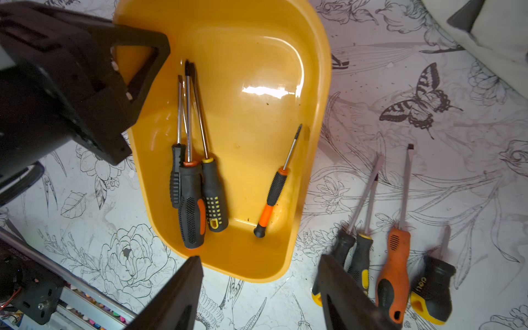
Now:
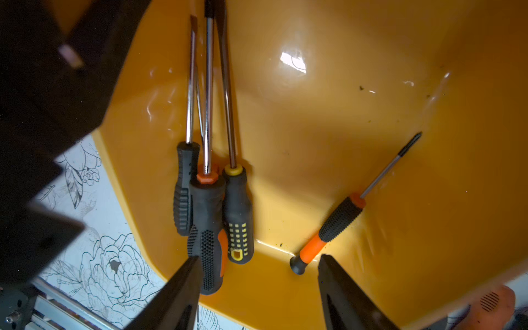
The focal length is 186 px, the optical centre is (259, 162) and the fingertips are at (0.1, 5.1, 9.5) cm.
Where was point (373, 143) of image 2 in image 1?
[281, 135]
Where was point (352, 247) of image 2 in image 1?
[288, 207]
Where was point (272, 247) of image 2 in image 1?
[242, 222]
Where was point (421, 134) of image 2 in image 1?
[301, 125]
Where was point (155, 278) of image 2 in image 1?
[157, 260]
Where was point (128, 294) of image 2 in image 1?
[135, 276]
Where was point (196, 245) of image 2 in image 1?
[183, 209]
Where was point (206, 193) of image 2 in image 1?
[189, 171]
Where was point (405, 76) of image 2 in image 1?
[285, 96]
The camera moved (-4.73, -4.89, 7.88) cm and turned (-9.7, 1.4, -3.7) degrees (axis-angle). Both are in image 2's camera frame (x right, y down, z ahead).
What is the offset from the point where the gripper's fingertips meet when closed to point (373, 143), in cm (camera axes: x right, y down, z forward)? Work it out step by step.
Match in image 1: (281, 135)
Lens distortion: small
With the camera's turn undone = (281, 135) rotated by (9.7, -1.4, 3.7) degrees = (280, 103)
Disparity in x = 280 - 373 = -93 px
Pixels from centre = 280 - 259 = 21 px
Depth = (focal length · move right - pixels from centre · move ahead) / disparity = (186 · (-4.73) - 21 · 7.88) / (-93) = (-879.78 - 165.48) / (-93) = -1045.26 / (-93) = 11.2 cm
Right of the camera = (x - centre x) · depth / focal length = (373 - 259) · 11.2 / 186 = 6.9 cm
Down from the camera = (y - centre y) · depth / focal length = (143 - 162) · 11.2 / 186 = -1.1 cm
Offset = (right, down, depth) - fingertips = (6.9, -1.1, 11.2) - (0.1, 5.1, 9.5) = (6.8, -6.2, 1.7) cm
Between the fingers? no
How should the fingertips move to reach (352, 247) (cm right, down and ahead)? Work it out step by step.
Match in image 1: (288, 207)
Lens distortion: small
With the camera's turn undone = (288, 207) rotated by (9.7, -1.4, 3.7) degrees = (281, 176)
Disparity in x = 281 - 352 = -71 px
Pixels from centre = 281 - 259 = 22 px
Depth = (focal length · move right - pixels from centre · move ahead) / disparity = (186 · (-4.73) - 22 · 7.88) / (-71) = (-879.78 - 173.36) / (-71) = -1053.14 / (-71) = 14.8 cm
Right of the camera ≈ 7.4 cm
Down from the camera ≈ 6.3 cm
Offset = (right, down, depth) - fingertips = (7.4, 6.3, 14.8) - (0.1, 5.1, 9.5) = (7.3, 1.2, 5.3) cm
Between the fingers? no
